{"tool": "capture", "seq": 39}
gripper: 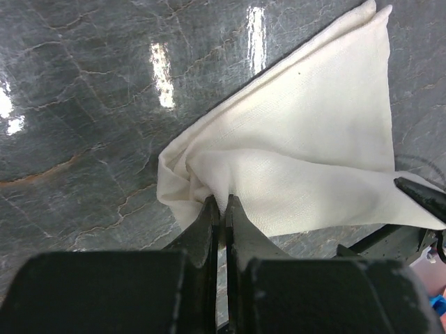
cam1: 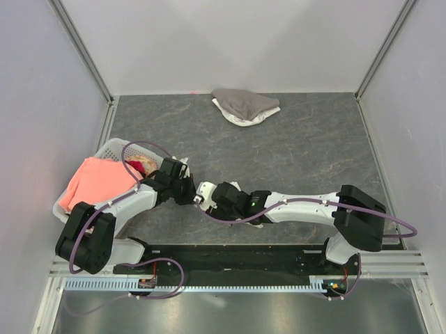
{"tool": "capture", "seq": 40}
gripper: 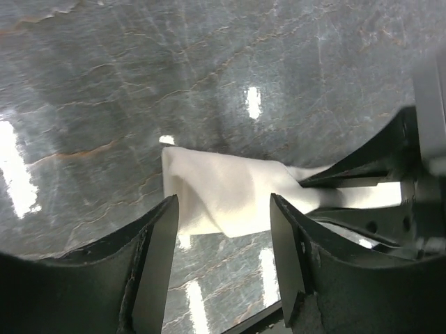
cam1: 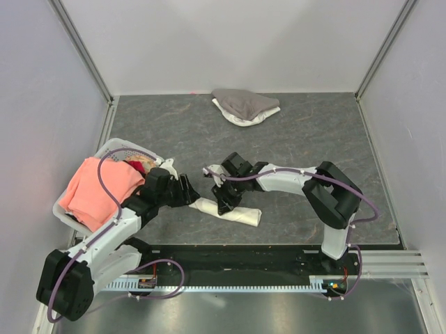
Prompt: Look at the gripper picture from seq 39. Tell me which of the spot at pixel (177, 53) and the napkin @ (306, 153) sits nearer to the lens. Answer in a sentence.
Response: From the camera's viewpoint, the closer of the spot at pixel (177, 53) and the napkin @ (306, 153) is the spot at pixel (177, 53).

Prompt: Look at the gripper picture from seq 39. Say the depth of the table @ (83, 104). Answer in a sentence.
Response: The range from the camera to the table @ (83, 104) is 0.114 m.

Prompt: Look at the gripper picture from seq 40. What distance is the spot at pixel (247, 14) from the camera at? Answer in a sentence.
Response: The photo places the spot at pixel (247, 14) at a depth of 0.202 m.

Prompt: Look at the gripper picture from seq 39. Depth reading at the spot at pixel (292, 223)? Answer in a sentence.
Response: The distance from the camera to the spot at pixel (292, 223) comes out to 0.172 m.

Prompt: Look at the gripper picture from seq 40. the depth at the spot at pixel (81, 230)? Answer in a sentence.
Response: From the lens, the spot at pixel (81, 230) is about 0.171 m away.

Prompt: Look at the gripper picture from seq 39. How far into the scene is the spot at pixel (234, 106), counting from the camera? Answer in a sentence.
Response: Along the camera's viewing axis, the spot at pixel (234, 106) is 0.150 m out.

